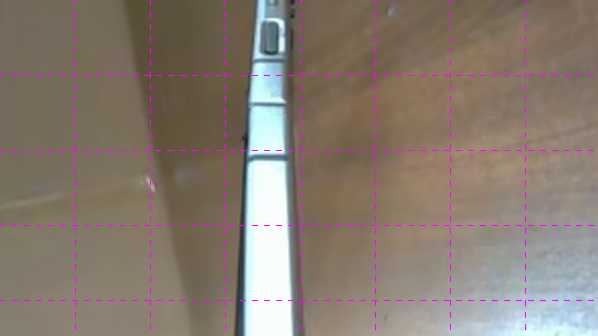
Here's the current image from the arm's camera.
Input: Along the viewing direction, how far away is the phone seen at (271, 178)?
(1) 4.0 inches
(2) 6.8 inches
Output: 1
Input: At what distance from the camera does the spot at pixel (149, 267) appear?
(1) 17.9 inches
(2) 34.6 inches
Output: 2
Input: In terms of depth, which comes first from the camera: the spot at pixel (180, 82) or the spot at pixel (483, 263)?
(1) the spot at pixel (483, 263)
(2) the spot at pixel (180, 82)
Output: 1
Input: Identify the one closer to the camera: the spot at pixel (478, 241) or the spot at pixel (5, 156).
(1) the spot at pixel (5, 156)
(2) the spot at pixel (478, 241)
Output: 2
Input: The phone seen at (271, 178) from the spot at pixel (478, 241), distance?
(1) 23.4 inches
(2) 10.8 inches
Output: 2
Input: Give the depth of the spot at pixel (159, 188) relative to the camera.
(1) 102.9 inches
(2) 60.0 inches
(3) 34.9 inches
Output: 3
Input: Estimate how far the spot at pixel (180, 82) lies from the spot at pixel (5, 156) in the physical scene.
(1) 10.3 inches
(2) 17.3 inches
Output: 1
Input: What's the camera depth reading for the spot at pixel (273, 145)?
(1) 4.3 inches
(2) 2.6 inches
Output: 1
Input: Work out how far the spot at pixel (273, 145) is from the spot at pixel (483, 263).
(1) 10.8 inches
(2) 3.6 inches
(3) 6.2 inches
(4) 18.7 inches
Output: 1
